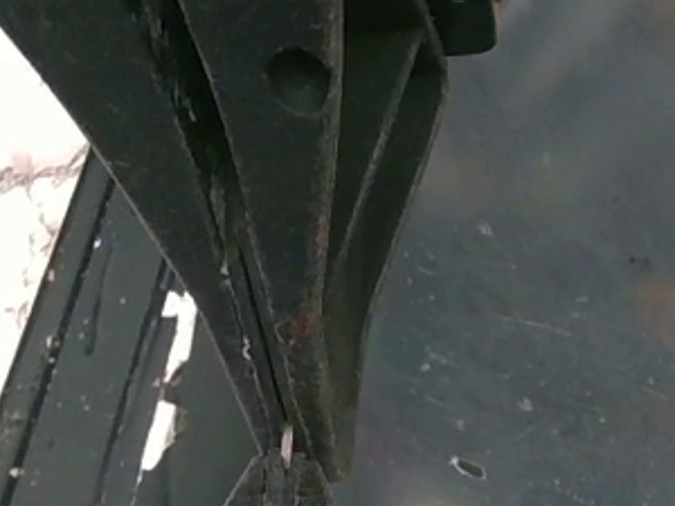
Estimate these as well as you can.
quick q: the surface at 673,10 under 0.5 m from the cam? no
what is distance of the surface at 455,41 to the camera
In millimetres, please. I'd estimate 163 mm.
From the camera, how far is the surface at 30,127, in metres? That's 0.522 m.
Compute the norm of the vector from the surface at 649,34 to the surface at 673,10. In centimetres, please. Looks like 4.8 cm.
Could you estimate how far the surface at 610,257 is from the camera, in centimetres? 67.0 cm from the camera.
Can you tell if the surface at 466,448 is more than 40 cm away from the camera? yes
